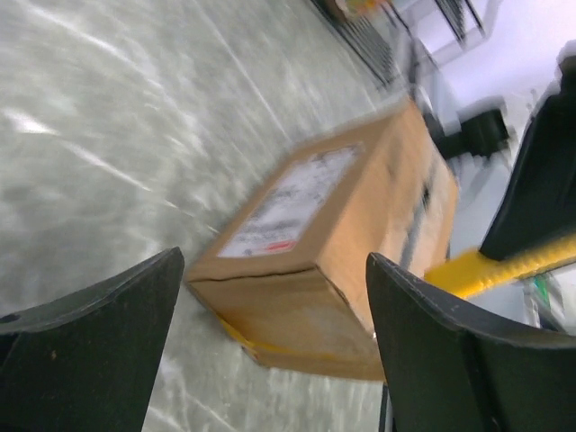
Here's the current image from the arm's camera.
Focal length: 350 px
fingertip-to-box at (x=371, y=188) distance: 10.7 centimetres.
